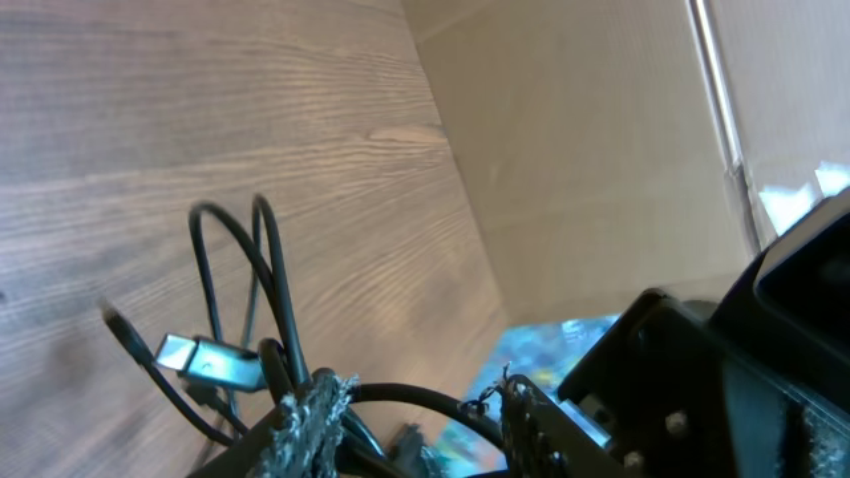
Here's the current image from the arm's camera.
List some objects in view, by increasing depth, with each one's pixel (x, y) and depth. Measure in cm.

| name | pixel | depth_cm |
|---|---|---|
| cardboard box | [786, 64] | 59.2 |
| cardboard box | [586, 144] | 73.4 |

